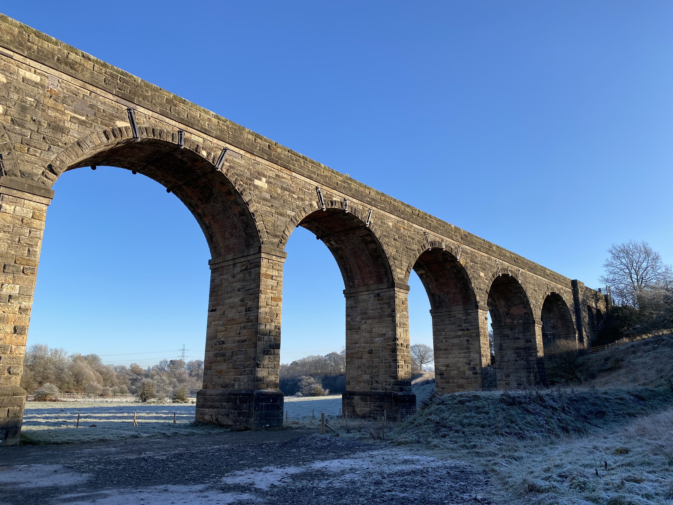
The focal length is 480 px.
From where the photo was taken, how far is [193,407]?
111ft

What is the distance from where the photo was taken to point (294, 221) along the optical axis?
15867 millimetres

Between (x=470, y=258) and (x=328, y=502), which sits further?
(x=470, y=258)

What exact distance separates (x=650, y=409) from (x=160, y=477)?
1649 cm

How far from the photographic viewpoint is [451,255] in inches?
906

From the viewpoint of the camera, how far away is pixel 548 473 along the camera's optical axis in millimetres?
7086

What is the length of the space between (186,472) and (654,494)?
6484 mm

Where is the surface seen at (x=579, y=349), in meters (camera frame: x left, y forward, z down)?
(-17.06, 33.62, 6.78)

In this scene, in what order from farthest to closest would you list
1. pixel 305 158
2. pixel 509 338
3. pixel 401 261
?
pixel 509 338 > pixel 401 261 > pixel 305 158

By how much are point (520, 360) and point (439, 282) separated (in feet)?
28.1

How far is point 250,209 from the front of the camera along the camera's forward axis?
14523mm

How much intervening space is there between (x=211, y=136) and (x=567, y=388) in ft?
66.6

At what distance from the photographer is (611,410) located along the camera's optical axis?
50.5 feet

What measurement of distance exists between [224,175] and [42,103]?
4.82m

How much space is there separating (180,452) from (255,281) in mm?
5816

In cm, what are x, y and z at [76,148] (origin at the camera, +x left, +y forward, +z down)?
(604, 1113, -242)

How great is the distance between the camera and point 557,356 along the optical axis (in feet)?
105

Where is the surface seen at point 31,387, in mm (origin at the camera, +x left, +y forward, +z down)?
(25859, 40688, 11412)

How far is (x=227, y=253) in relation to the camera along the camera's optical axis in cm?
1564

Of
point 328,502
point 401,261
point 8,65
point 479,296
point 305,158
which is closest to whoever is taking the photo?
point 328,502

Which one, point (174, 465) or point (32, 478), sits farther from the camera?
point (174, 465)

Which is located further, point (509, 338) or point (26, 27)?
point (509, 338)

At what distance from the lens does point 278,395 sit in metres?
13.9
